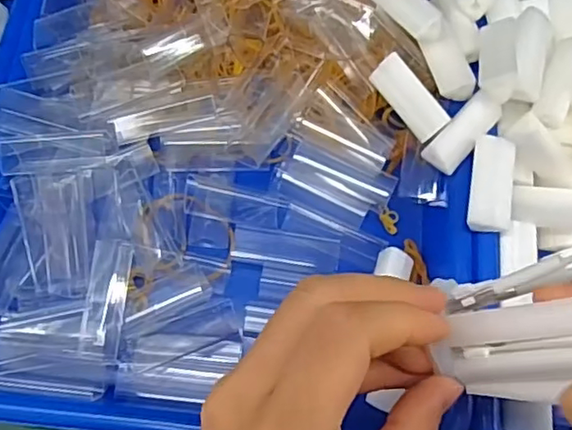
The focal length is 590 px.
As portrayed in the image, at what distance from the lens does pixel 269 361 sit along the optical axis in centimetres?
17.5

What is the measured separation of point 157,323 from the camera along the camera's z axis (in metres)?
0.289

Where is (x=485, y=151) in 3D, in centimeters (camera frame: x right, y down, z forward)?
(9.7, -3.1, 29.0)

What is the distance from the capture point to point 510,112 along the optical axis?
30.9 centimetres

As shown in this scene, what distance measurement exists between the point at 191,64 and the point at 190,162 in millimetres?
62

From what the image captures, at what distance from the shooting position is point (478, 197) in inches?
11.18

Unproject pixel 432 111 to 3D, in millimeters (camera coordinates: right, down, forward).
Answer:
(73, -52, 299)

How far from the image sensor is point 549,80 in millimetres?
297

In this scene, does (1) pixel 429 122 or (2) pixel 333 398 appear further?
(1) pixel 429 122

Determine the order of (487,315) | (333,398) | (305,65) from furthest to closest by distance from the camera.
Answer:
(305,65)
(487,315)
(333,398)

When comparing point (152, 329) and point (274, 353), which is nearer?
point (274, 353)

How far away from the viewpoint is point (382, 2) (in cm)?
31.0

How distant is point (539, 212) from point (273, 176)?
0.446 feet

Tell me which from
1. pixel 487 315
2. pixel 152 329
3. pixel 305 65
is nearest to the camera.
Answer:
pixel 487 315

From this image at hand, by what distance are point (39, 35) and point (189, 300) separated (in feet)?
0.553

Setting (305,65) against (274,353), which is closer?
(274,353)

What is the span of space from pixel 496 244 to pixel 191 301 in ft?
0.502

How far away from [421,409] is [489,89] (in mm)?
161

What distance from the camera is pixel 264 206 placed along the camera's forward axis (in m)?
0.317

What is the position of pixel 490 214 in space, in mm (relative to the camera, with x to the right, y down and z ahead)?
(95, 0, 280)

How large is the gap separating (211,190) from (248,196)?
0.020 m

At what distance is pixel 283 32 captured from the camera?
0.338 meters

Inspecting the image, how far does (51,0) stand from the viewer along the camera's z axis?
328 millimetres
